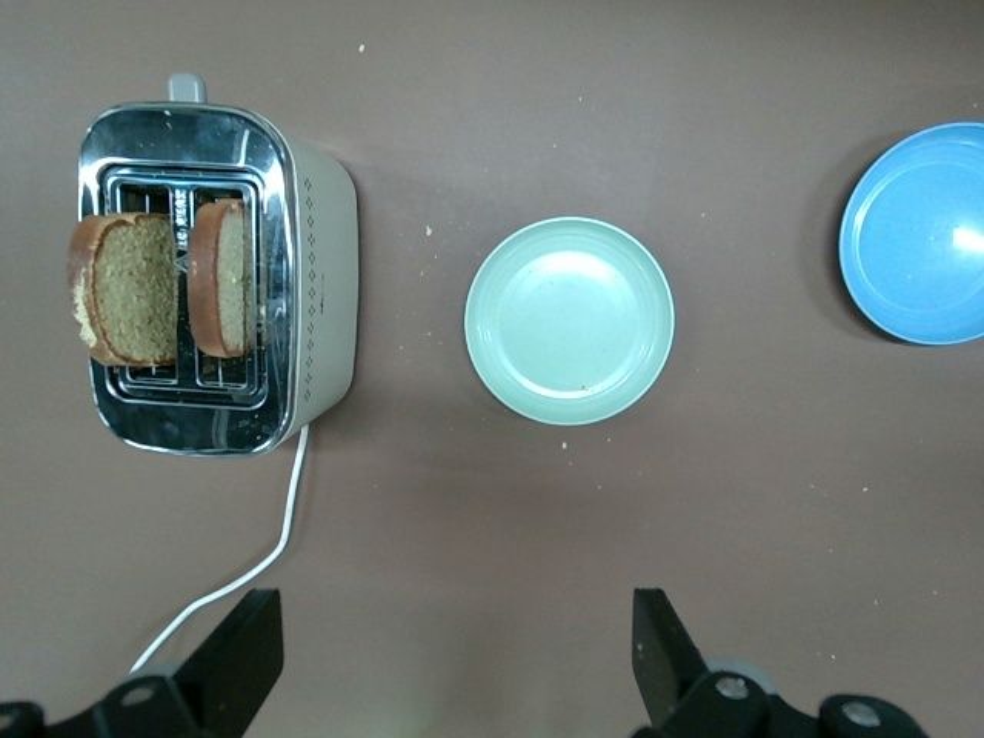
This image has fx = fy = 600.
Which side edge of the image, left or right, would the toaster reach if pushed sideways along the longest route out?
Right.
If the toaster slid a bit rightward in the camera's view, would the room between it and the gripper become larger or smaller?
Smaller.
